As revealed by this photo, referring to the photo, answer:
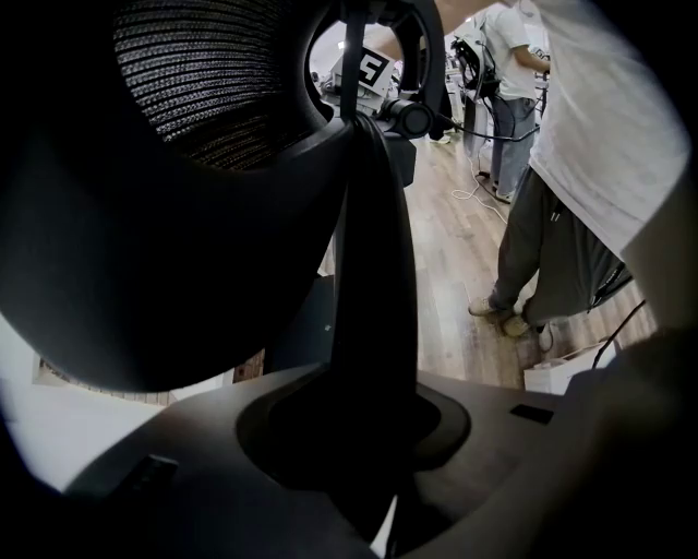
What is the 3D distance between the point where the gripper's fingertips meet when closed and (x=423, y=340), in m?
0.98

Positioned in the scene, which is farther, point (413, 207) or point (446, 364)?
point (413, 207)

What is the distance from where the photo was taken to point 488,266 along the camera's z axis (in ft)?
3.04

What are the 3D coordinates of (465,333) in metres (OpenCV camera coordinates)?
(0.674, 0.319, 0.839)

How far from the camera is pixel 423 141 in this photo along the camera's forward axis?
197.8 centimetres

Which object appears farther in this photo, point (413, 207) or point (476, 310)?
point (413, 207)

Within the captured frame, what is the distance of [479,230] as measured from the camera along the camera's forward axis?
3.467 ft

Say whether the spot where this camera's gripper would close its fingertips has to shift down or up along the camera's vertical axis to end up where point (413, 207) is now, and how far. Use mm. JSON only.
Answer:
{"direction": "up", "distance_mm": 744}

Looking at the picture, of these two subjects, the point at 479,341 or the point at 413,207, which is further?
the point at 413,207

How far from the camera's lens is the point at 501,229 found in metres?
0.97

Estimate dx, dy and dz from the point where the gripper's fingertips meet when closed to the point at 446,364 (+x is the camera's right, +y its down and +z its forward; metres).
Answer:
(0.540, 0.434, 0.702)

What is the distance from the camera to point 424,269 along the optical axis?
3.732ft

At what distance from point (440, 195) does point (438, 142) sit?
1362mm

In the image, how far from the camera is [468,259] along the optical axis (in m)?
1.01

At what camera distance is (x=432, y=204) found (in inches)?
53.83

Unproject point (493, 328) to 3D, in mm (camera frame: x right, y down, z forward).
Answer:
(834, 284, 770)

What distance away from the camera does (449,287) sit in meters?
1.00

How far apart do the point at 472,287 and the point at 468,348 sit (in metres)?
0.39

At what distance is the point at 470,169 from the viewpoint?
4.451 feet

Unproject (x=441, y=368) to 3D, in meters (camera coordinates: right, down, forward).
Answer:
(0.518, 0.514, 0.816)

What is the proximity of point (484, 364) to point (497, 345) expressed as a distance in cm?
13.2

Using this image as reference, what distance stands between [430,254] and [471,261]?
0.30 metres

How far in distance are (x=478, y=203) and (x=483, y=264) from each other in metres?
0.64

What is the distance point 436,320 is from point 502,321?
1.337 feet
